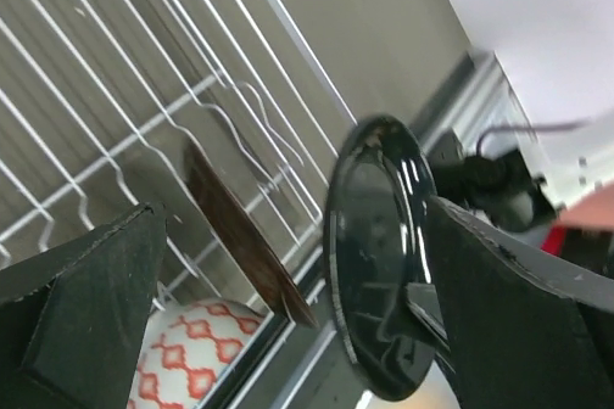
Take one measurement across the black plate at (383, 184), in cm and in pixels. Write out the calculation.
Physical size: about 14.2 cm
Edge pixels: (378, 116), (378, 396)
Size in the image = 396 - 116 = 280 px
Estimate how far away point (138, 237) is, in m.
0.125
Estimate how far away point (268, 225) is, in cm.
45.7
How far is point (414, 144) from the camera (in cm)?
30.5
